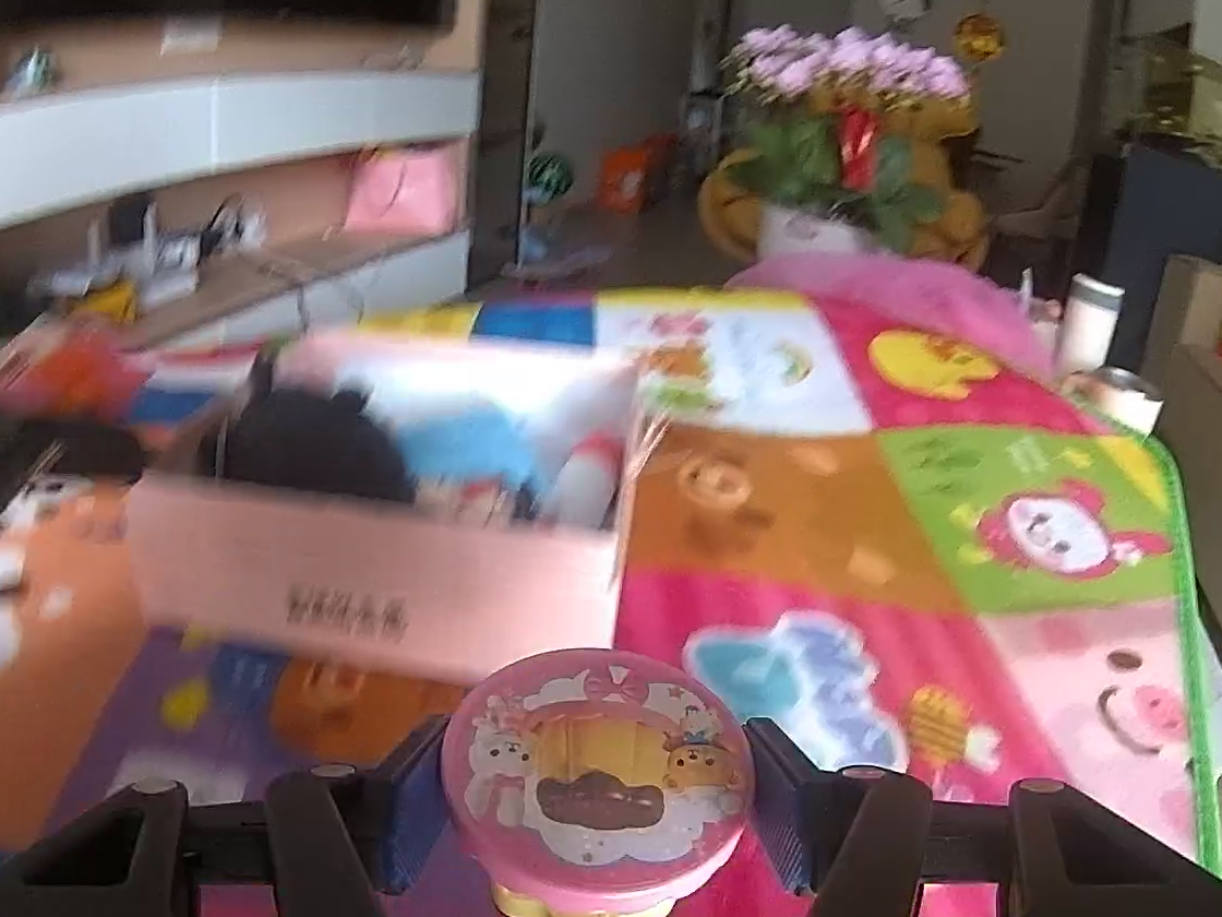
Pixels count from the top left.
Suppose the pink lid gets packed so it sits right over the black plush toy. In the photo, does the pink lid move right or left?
left

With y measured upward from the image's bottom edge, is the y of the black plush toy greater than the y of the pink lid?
yes

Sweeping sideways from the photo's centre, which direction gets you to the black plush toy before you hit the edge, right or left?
left

